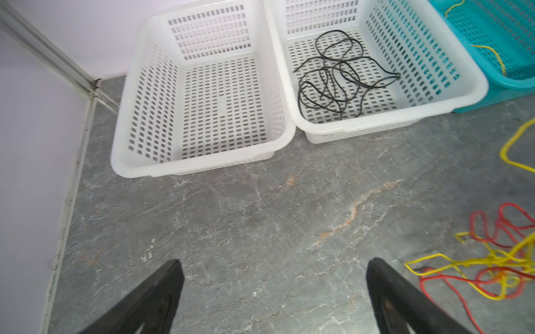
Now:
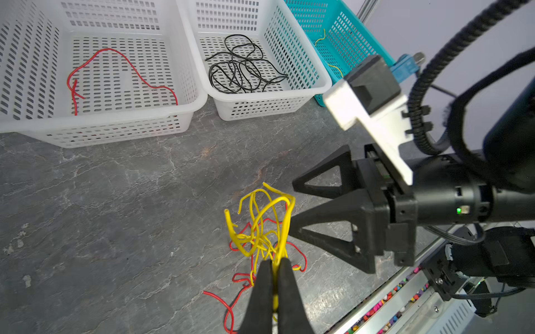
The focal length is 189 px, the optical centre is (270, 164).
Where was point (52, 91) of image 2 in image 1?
[171, 124]
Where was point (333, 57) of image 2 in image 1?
[478, 28]
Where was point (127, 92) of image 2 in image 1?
[222, 118]
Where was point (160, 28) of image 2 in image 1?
[251, 45]
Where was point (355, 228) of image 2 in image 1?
moved
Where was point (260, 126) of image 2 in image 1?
[357, 147]
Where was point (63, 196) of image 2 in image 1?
[176, 217]
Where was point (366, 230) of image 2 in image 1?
moved
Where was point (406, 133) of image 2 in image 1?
moved
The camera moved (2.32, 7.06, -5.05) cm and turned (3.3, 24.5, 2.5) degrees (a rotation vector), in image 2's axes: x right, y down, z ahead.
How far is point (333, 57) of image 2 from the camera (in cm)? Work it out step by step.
In image 1: (478, 28)
Lens distortion: small, but non-square pixels can throw off triangulation
Depth by eye ≈ 65.8 cm
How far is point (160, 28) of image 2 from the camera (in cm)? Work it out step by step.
In image 1: (251, 45)
Lens distortion: small, but non-square pixels can throw off triangulation
Depth by eye ≈ 45.0 cm
